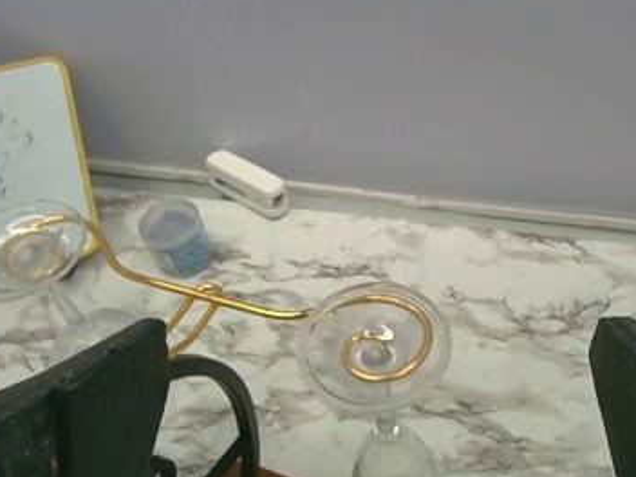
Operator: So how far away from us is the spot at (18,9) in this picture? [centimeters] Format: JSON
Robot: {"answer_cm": 73.6}
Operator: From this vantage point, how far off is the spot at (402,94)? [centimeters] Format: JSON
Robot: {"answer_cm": 66.6}
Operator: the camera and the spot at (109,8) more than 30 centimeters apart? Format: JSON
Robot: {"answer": true}
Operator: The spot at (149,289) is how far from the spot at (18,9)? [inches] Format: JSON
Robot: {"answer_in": 11.9}
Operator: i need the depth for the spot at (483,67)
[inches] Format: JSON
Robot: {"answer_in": 24.2}
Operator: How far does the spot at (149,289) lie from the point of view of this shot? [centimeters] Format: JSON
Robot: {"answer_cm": 72.6}
